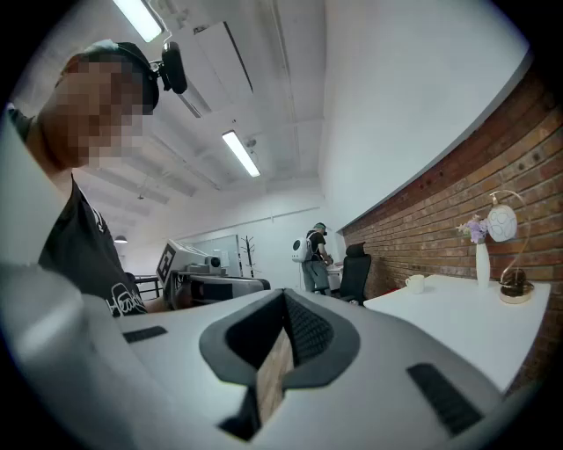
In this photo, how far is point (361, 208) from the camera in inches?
57.88

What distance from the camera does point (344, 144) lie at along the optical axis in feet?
4.810

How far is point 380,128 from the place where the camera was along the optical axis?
759mm

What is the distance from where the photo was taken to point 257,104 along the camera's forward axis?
1.528 m

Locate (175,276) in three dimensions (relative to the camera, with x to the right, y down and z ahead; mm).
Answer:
(-147, 73, 145)

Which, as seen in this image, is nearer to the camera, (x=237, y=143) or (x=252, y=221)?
(x=237, y=143)

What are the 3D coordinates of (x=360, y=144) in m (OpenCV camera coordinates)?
(0.780, -0.799, 1.122)

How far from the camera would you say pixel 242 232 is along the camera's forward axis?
3564 millimetres

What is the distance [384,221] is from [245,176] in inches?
133.63

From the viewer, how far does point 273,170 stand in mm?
3299

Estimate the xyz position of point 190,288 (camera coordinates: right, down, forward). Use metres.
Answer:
(-0.130, 0.092, 0.153)

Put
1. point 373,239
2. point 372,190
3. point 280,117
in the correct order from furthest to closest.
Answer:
point 280,117
point 373,239
point 372,190

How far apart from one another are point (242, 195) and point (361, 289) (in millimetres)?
3546

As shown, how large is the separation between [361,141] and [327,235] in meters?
2.437

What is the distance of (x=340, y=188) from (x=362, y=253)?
1.135 meters

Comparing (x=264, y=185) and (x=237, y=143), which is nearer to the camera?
(x=237, y=143)

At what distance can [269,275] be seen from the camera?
326.2cm

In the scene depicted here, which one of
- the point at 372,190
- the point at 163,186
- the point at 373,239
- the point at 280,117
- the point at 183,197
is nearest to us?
the point at 372,190

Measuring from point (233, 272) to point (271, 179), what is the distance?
9.247ft

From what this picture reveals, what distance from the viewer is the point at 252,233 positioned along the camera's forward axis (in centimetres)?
351.7

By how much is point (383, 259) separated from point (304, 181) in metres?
2.749

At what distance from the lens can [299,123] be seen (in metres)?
1.904

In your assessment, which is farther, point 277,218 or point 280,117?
point 277,218
